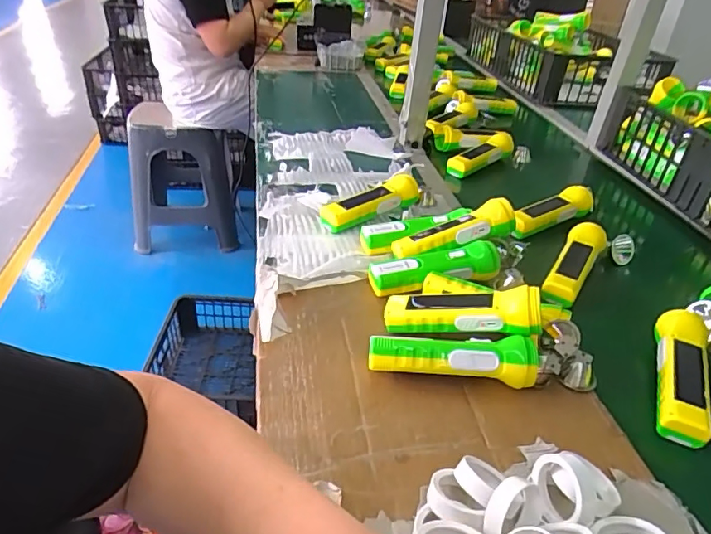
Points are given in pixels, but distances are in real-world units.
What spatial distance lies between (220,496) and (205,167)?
1.367 meters

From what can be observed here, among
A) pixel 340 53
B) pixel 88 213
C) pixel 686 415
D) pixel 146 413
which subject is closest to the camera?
pixel 146 413

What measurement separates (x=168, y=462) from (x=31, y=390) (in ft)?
0.278

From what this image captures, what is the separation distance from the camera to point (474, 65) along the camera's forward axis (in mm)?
1194

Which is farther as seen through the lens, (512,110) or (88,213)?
(88,213)

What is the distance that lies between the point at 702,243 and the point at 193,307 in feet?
4.057

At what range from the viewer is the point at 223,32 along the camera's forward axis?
1.112 meters

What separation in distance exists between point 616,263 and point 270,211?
47.9 centimetres

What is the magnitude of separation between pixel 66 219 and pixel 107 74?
51.4 cm

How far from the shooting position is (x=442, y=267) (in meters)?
0.607

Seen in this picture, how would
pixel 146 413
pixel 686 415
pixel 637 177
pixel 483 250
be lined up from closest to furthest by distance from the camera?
pixel 146 413, pixel 686 415, pixel 483 250, pixel 637 177

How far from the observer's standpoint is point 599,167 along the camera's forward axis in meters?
0.918

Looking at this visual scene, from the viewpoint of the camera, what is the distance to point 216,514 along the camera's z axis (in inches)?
10.38

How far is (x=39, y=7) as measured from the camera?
226.9 centimetres

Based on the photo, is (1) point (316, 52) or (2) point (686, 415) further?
(1) point (316, 52)

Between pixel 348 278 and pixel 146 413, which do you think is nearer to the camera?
pixel 146 413

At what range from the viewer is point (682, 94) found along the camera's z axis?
735mm

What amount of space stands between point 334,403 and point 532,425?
7.16 inches

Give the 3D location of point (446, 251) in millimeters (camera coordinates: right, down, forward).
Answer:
(110, -19, 618)

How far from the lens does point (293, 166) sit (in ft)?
2.825

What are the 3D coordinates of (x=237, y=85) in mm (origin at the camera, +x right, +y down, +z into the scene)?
(-303, -465, 1307)

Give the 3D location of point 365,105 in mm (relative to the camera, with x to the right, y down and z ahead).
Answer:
(21, -351, 1108)

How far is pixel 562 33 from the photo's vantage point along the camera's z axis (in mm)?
1121
